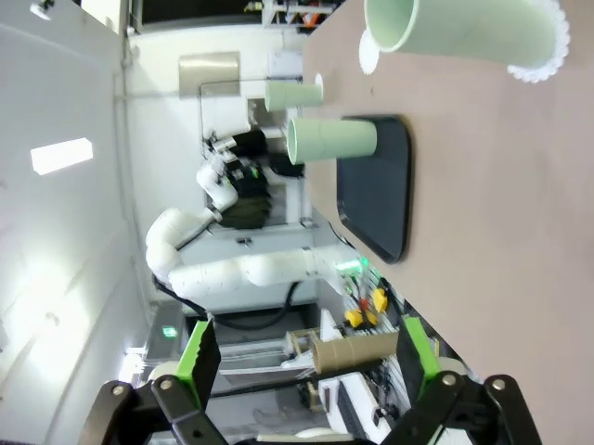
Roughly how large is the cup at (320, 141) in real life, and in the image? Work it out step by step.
Real span: about 17.1 cm
Edges: (287, 141), (376, 141)
Apparent span = 376 - 287 = 89 px
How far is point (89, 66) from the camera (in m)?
2.453
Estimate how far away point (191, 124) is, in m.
3.911
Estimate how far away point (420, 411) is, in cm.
8.8
